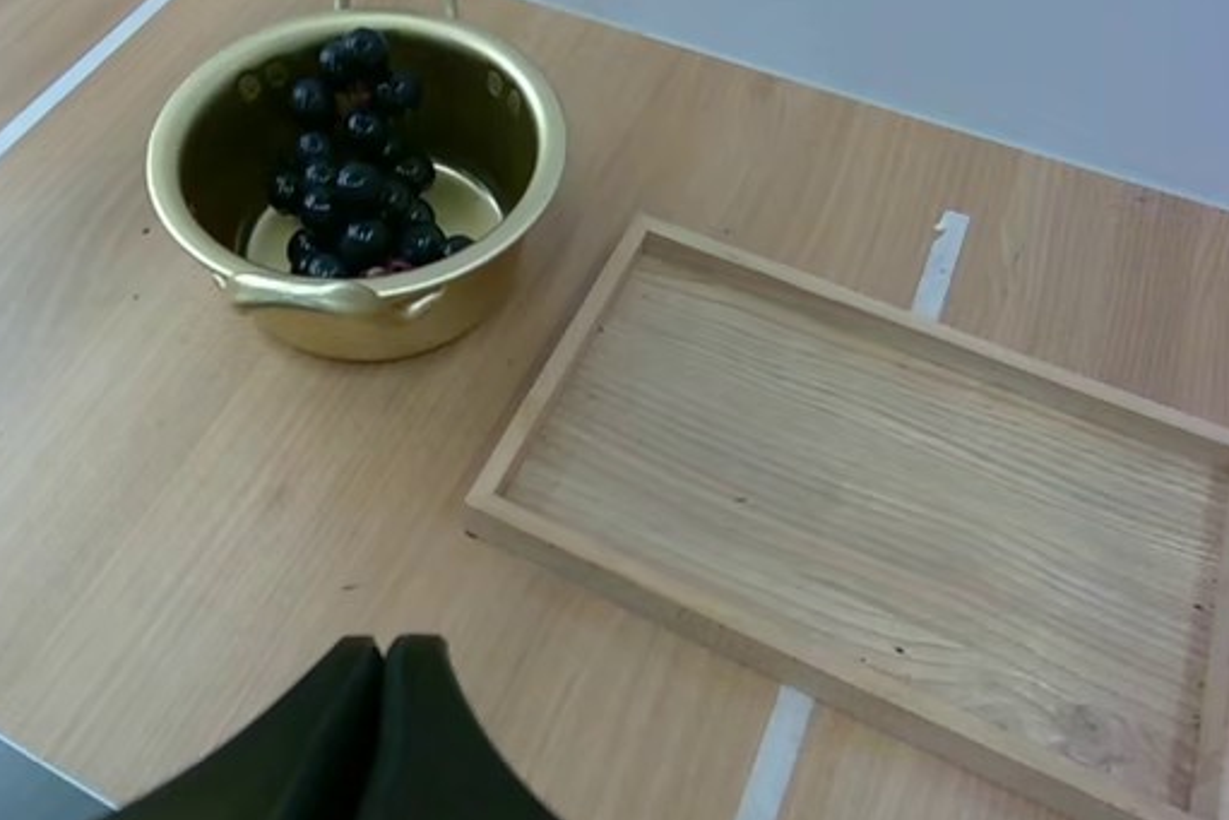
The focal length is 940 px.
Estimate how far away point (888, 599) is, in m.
0.33
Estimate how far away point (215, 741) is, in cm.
31.8
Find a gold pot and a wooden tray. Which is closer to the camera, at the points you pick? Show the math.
Gold pot: pixel (491, 128), depth ≈ 42.2 cm
Wooden tray: pixel (987, 549), depth ≈ 34.3 cm
Comparison: 34.3 < 42.2
Closer: wooden tray
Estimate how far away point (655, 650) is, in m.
0.33
